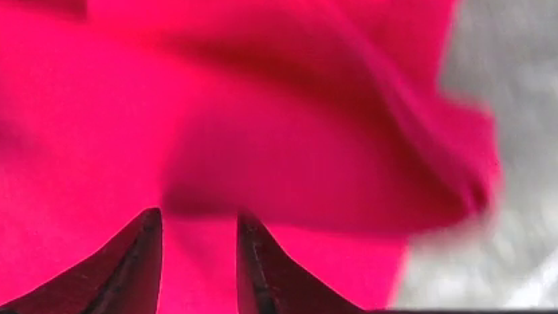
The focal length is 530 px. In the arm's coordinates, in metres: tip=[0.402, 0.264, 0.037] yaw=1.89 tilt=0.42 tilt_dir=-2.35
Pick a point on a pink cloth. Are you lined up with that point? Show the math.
Pink cloth: at (44, 108)
Going straight down, the gripper lands at: (198, 218)
Offset right in the picture ≈ -0.041 m
Offset up in the picture ≈ 0.032 m
Picture right, in the arm's axes = (cos(yaw), sin(yaw)) = (cos(1.89), sin(1.89)) = (-0.314, 0.949)
Picture up, in the arm's axes = (-sin(yaw), cos(yaw)) = (-0.949, -0.314)
Move = offset right · picture right + offset up · picture up = -0.041 · (-0.314, 0.949) + 0.032 · (-0.949, -0.314) = (-0.017, -0.049) m
New position = tip + move = (0.402, 0.264) + (-0.017, -0.049) = (0.385, 0.215) m
Length of the move = √((-0.017)² + (-0.049)²) = 0.052 m
Lined up (within 0.02 m)? 0.052 ≥ 0.02, so no
